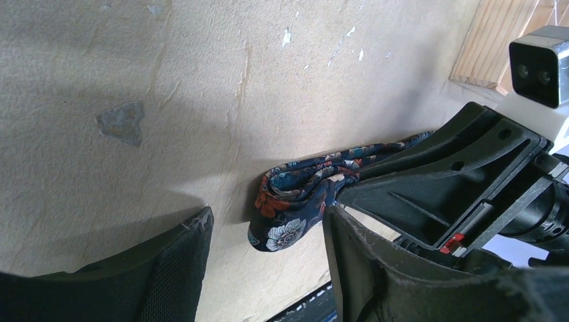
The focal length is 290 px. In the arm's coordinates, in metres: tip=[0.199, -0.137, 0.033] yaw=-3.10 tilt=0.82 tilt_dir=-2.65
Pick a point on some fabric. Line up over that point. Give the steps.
Fabric: pixel (302, 184)
Spot straight below the gripper: (262, 204)
Error right in the picture ≈ 0.037 m
Error up in the picture ≈ -0.006 m (measured parallel to the ground, though from here the point appears above the landing spot)
Picture right, in the arm's axes = (cos(yaw), sin(yaw)) = (cos(-3.10), sin(-3.10)) = (-0.999, -0.042)
Picture up, in the arm's axes = (-sin(yaw), cos(yaw)) = (0.042, -0.999)
Move = error right · picture right + error up · picture up = 0.037 · (-0.999, -0.042) + (-0.006) · (0.042, -0.999) = (-0.037, 0.004) m
Goal = tip + move = (0.199, -0.137) + (-0.037, 0.004) = (0.162, -0.133) m
Distance to move = √((-0.037)² + 0.004²) = 0.037 m
Lined up before moving (within 0.02 m)? 0.037 ≥ 0.02, so no
